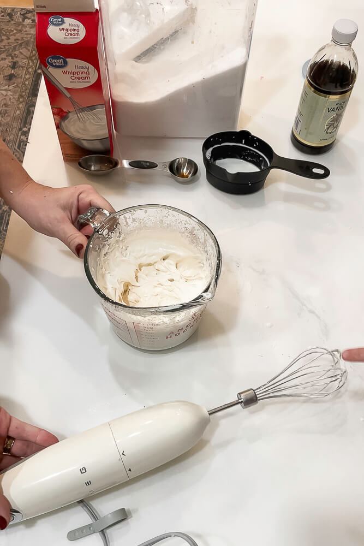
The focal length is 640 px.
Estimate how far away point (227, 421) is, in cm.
69.2
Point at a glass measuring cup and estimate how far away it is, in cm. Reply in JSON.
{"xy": [150, 318], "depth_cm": 64.8}
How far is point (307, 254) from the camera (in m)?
0.808
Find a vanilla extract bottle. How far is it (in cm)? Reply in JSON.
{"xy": [326, 91], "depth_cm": 78.9}
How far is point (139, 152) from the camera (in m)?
0.904
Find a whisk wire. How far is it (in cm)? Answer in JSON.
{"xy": [299, 380], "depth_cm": 71.8}
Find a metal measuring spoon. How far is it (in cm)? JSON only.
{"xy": [112, 164], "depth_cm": 86.2}
